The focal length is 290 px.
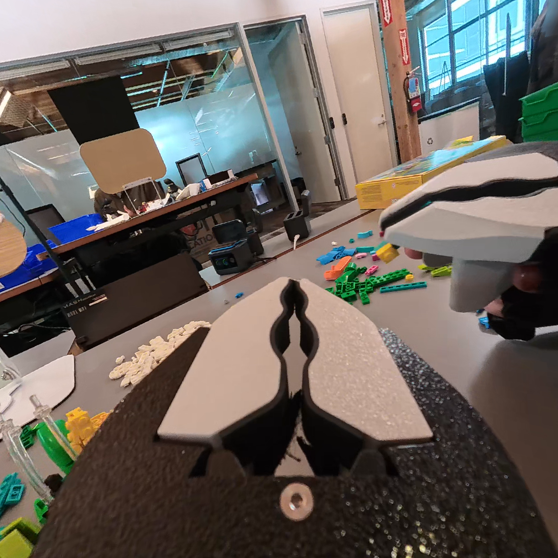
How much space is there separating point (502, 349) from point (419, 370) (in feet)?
0.539

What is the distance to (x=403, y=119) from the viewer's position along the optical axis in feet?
11.033

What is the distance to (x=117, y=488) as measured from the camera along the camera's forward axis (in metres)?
0.053

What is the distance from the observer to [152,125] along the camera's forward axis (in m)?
3.539

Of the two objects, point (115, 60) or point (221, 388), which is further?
point (115, 60)

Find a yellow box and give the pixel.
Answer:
(414,183)

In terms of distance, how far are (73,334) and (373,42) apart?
563.2 centimetres

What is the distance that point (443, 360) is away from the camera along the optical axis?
7.78 inches

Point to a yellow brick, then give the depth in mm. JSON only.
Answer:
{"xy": [387, 253], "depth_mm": 134}

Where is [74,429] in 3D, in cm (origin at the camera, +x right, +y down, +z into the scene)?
(-13.2, 9.8, 18.5)

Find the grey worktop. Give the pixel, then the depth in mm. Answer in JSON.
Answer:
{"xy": [506, 386], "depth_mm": 163}

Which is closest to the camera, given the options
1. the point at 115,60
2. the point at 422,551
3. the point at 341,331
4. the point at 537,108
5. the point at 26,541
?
the point at 422,551

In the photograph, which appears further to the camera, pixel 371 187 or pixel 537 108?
pixel 371 187

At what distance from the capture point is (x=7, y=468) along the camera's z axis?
0.258m

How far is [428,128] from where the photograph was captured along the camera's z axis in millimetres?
4127

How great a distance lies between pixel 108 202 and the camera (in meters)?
2.013

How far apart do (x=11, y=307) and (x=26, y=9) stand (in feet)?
10.096

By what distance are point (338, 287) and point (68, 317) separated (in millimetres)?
514

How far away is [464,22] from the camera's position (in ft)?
14.652

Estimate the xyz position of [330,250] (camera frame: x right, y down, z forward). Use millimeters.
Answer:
(94, -47, 513)
